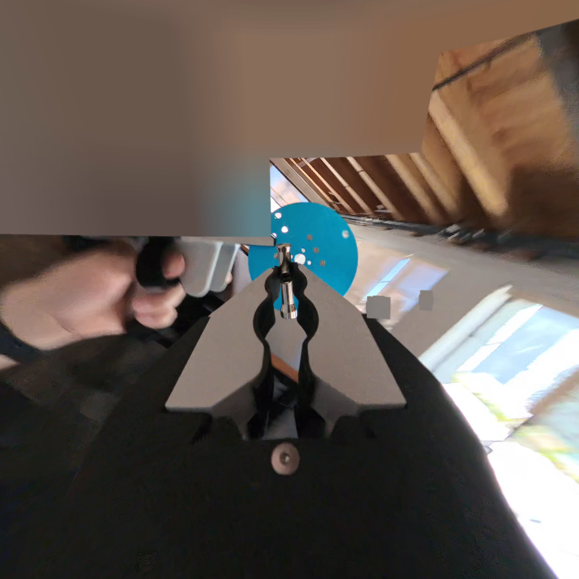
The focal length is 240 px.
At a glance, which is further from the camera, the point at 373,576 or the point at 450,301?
the point at 450,301

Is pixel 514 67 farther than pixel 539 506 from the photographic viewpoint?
No

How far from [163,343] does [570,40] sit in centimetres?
296.5

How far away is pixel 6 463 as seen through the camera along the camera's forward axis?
283 millimetres

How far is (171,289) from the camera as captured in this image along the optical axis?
21.2 centimetres

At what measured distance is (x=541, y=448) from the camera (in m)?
2.592

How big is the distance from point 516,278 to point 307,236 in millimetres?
4684

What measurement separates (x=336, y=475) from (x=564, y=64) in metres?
2.793

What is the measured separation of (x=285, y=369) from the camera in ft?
2.440

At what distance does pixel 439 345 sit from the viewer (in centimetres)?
376.8

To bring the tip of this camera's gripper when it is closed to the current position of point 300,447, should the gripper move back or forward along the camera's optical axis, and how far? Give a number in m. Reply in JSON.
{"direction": "back", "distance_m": 0.101}

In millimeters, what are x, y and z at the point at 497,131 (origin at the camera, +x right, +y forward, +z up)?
(2280, 2664, 1728)

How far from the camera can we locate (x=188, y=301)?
1099 mm

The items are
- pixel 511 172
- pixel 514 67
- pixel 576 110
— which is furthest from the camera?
pixel 511 172

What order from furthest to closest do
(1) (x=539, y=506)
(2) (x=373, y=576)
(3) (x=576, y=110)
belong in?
(1) (x=539, y=506) > (3) (x=576, y=110) > (2) (x=373, y=576)

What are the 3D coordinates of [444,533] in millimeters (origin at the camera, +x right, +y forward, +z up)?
(26, 41, -41)

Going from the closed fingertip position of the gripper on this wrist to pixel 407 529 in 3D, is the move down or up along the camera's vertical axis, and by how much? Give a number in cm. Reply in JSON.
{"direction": "down", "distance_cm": 5.4}

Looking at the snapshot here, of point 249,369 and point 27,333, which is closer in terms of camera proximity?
point 249,369

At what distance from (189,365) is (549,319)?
463.7cm

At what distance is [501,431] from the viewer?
2907 millimetres

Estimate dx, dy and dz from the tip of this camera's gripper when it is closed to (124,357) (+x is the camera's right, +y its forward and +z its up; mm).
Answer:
(-440, 499, -197)

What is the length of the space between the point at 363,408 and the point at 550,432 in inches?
159.77

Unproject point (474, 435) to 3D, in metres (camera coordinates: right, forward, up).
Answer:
(0.044, 0.058, -0.035)

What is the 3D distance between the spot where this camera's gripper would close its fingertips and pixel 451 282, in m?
4.975

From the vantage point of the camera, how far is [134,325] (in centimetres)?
20.7

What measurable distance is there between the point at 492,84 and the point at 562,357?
3.117m

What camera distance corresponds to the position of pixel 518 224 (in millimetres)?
3173
